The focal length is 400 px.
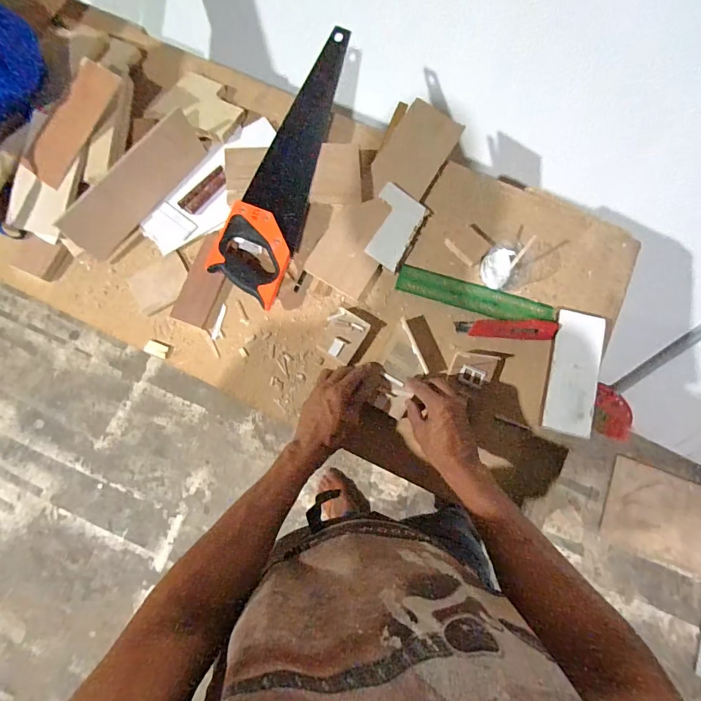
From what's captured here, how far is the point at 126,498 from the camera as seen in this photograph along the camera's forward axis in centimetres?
135.6

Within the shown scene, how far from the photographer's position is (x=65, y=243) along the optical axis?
619mm

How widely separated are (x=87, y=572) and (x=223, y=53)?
5.364 ft

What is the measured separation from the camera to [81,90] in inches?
23.28

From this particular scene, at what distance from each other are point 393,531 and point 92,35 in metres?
0.92

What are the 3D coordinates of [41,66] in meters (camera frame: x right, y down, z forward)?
(-0.475, -0.436, 0.609)

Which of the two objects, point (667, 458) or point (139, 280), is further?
point (667, 458)

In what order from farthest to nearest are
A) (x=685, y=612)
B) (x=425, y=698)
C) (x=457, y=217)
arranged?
(x=685, y=612)
(x=457, y=217)
(x=425, y=698)

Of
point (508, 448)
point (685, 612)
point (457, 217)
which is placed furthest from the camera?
point (685, 612)

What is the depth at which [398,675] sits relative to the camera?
237 millimetres

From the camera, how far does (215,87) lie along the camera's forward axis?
0.70 metres

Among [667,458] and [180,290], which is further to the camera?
[667,458]

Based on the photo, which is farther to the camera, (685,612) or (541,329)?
(685,612)

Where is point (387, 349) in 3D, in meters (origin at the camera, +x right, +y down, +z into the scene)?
(0.058, -0.001, 0.621)

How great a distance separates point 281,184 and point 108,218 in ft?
0.88

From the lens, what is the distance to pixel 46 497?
1348mm

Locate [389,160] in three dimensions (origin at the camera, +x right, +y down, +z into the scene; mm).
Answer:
(67, -331, 689)

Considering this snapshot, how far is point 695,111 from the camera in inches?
37.64

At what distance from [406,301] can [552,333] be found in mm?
238

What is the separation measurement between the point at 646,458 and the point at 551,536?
0.47 m

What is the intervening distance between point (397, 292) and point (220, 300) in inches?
11.31

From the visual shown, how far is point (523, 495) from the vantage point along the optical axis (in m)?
0.60

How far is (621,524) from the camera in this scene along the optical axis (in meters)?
1.40
